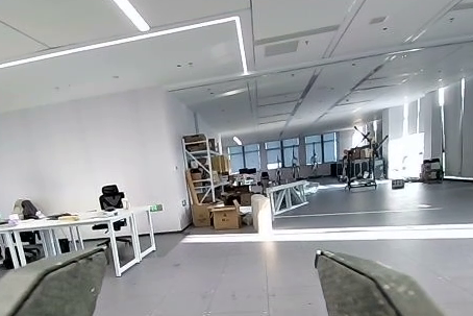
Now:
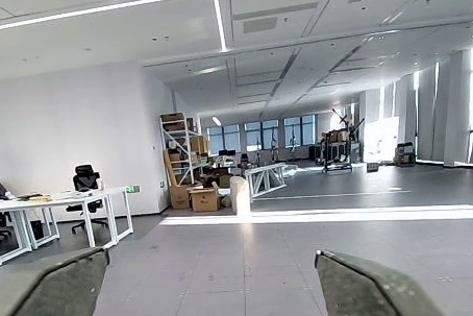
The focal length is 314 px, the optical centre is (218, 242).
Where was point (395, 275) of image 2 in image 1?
on the gripper
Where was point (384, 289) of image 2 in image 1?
on the gripper
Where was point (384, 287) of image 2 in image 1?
on the gripper
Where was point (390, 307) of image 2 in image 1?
on the gripper
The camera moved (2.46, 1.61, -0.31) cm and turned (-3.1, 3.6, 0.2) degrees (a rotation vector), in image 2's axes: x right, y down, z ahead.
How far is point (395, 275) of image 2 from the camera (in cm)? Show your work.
In image 1: it moves with the camera, so can't triangulate
Estimated depth ≈ 7.0 cm
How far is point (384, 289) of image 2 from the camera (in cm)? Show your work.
In image 1: it moves with the camera, so can't triangulate
Estimated depth ≈ 6.6 cm
